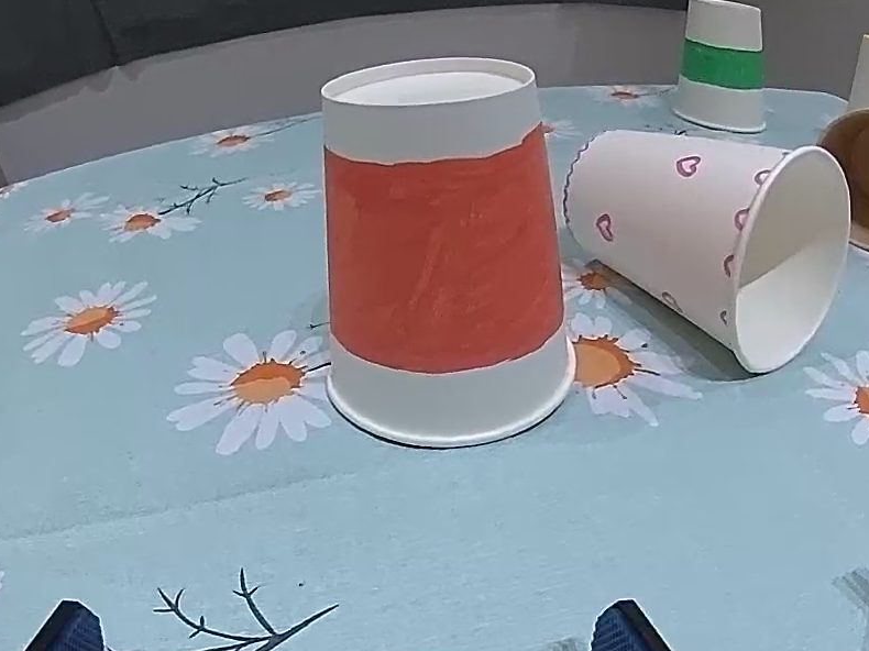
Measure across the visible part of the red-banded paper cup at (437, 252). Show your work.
Real size ≈ 5.9 cm
Edge pixels: (327, 255), (559, 250)
Size in the image = √((559 − 327)² + (255 − 250)²) = 232 px
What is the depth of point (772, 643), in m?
0.12
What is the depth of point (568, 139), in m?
0.37
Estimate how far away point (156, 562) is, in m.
0.17
